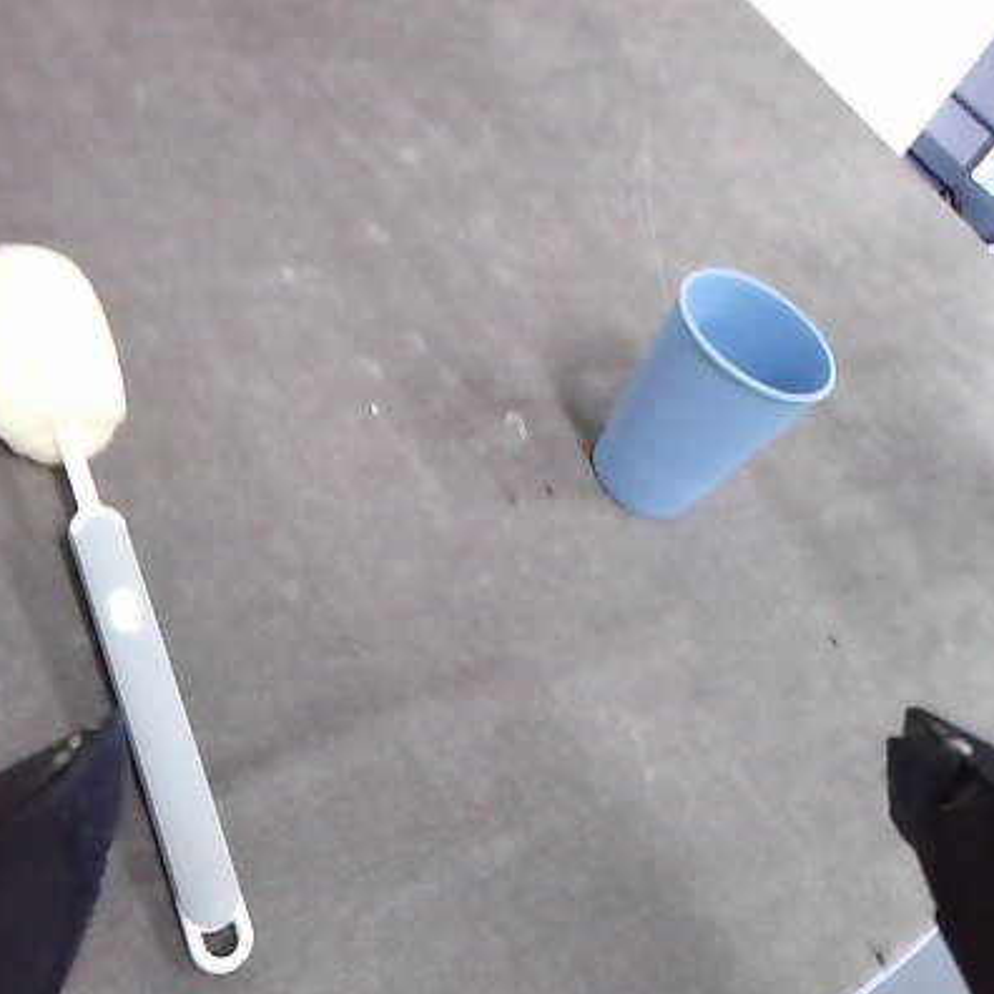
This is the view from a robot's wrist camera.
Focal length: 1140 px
Which would a lidar pulse from the camera bounce back from sooner: the handle or the cup?

The handle.

Would the cup survive a crop that discards the right half of the image?

No.

Starting at the camera, which would the arm touch after the longer straight move, the cup or the handle?

The cup.

Should a stitched panorama frame go on the right or left edge to reveal more space on the handle's side of the gripper?

Left.

If this photo were rotated a full 360 degrees, would the handle end up to the right or left of the cup?

Left.

